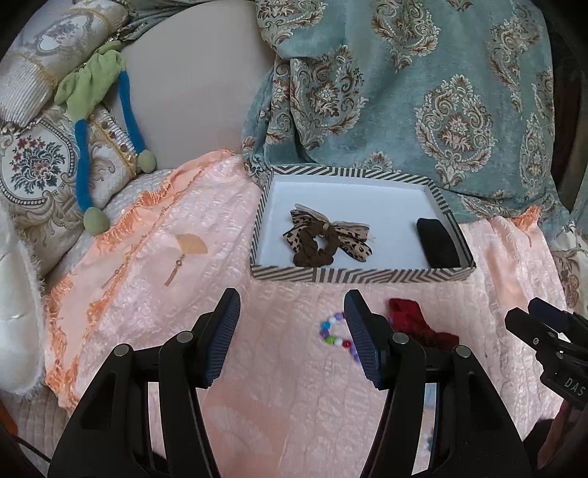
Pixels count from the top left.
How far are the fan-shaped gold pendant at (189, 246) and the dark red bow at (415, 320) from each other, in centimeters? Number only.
33.6

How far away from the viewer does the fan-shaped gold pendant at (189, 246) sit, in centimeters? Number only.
34.0

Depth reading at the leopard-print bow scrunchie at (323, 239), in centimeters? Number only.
33.0

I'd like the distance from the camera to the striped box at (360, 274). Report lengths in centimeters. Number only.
27.1

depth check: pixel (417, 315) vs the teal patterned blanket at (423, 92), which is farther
teal patterned blanket at (423, 92)

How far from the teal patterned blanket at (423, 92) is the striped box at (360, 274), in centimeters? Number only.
40.8

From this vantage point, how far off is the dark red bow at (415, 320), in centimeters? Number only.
21.4

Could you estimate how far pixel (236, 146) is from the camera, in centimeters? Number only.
55.1

